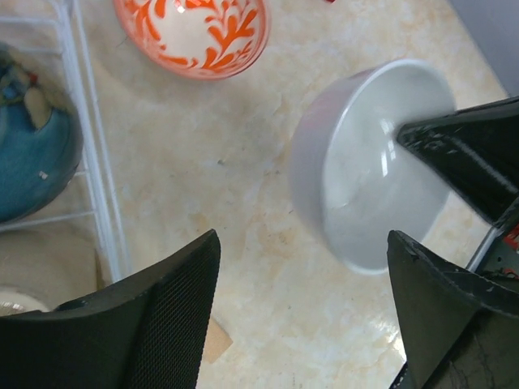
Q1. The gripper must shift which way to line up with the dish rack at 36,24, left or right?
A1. left

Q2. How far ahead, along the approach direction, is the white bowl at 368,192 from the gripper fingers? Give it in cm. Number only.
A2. 6.5

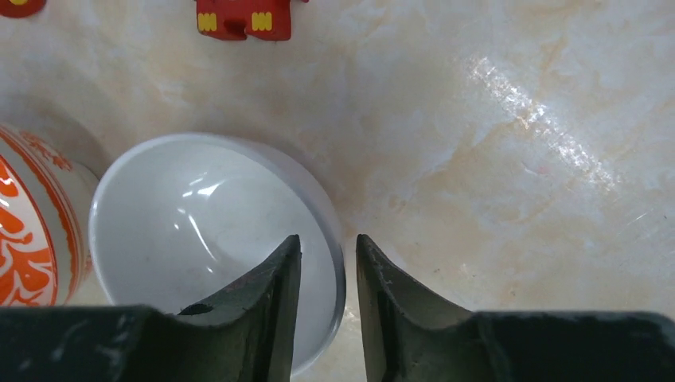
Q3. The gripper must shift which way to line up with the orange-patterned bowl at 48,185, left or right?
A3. left

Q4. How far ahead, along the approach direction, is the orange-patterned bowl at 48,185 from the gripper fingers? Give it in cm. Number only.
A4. 1.8

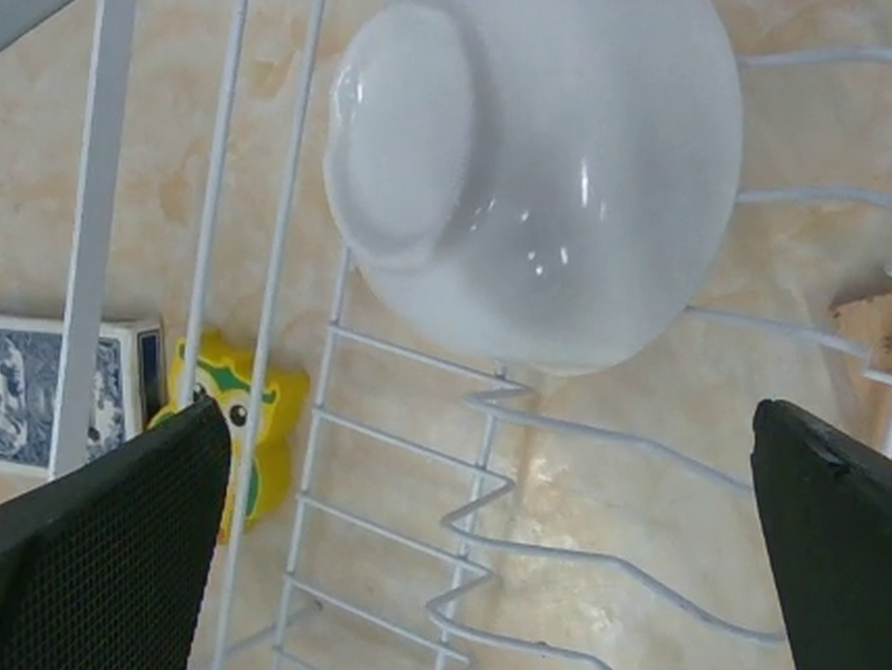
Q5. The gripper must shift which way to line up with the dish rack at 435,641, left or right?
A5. left

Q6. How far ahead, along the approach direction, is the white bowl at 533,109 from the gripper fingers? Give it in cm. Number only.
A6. 6.3

